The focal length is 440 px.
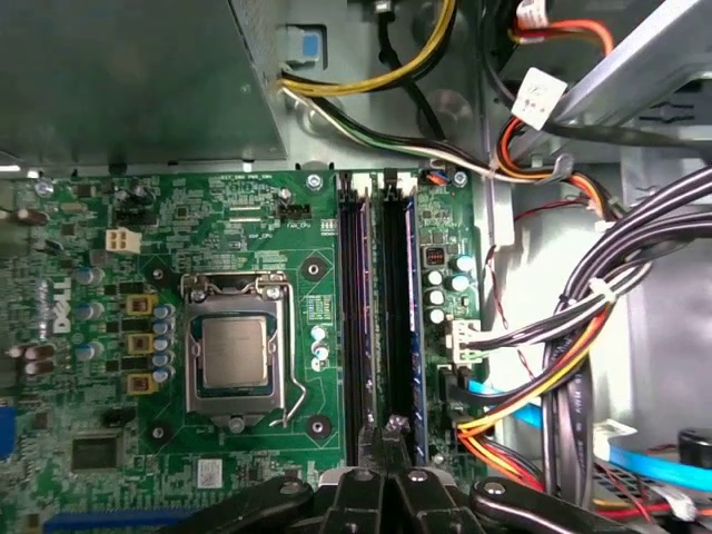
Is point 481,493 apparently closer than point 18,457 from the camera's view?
Yes

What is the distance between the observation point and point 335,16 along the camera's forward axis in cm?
23.9

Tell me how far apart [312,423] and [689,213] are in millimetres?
175

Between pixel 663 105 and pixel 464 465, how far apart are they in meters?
0.215

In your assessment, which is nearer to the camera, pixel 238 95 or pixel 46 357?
pixel 238 95

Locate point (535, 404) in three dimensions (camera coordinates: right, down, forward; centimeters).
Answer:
(7.4, 5.3, 17.9)

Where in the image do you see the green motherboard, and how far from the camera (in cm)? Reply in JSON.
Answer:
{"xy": [223, 224], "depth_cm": 21.7}

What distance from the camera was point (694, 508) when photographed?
0.163 meters

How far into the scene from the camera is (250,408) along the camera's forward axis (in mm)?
205

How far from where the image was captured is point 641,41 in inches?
4.43

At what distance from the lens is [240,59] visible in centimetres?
13.6

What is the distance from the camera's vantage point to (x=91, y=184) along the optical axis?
0.709ft

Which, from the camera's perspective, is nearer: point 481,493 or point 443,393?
point 481,493

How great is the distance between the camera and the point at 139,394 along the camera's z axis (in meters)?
0.207

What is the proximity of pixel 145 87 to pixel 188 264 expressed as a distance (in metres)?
0.088

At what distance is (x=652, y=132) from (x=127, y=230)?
22.1 centimetres

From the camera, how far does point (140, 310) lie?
207mm

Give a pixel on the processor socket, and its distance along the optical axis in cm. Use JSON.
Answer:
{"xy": [236, 354], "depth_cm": 20.6}

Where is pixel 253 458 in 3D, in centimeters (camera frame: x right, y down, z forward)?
(-4.8, 8.8, 20.8)
